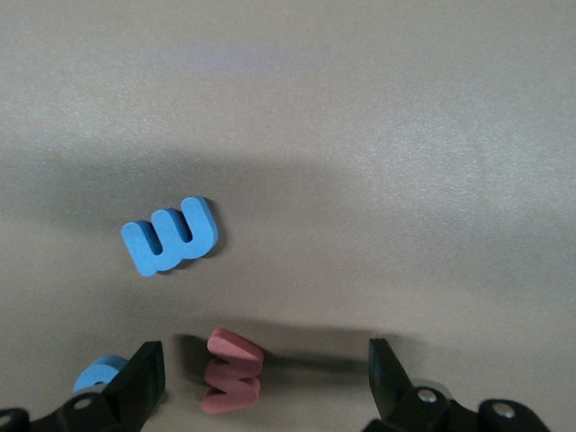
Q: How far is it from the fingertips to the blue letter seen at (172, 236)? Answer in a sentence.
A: The distance from the fingertips to the blue letter seen at (172, 236) is 7 cm.
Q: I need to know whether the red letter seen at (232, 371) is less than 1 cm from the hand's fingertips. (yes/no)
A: No.
